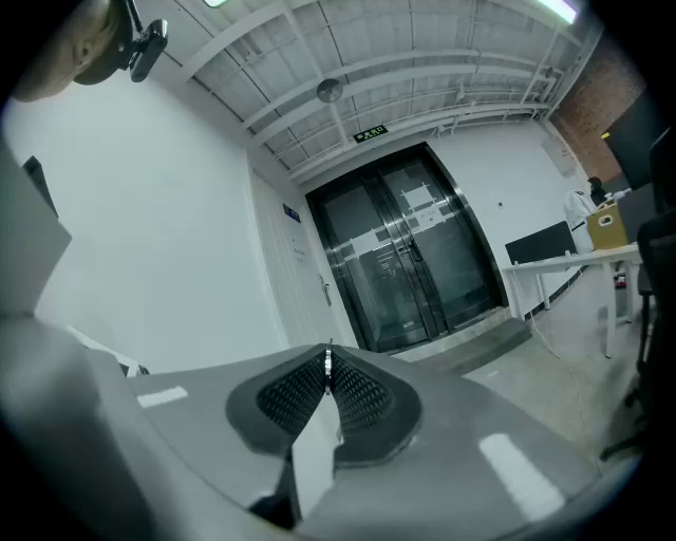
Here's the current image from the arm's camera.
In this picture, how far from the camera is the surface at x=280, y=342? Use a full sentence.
The surface at x=280, y=342 appears at a camera distance of 2 feet.

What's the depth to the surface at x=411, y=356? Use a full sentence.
Relative to the camera, the surface at x=411, y=356 sits at a depth of 5 feet.

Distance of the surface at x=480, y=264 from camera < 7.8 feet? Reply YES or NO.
YES

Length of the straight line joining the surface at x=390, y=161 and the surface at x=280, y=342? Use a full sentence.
The vector from the surface at x=390, y=161 to the surface at x=280, y=342 has a length of 8 feet.

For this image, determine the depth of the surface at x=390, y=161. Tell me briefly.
The camera depth at the surface at x=390, y=161 is 6 feet.

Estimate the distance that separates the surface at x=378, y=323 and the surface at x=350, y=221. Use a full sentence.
Going straight from the surface at x=378, y=323 to the surface at x=350, y=221 covers 4 feet.

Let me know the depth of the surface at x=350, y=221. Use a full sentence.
From the lens, the surface at x=350, y=221 is about 7 feet away.

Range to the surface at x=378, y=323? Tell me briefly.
The depth of the surface at x=378, y=323 is 6 feet.

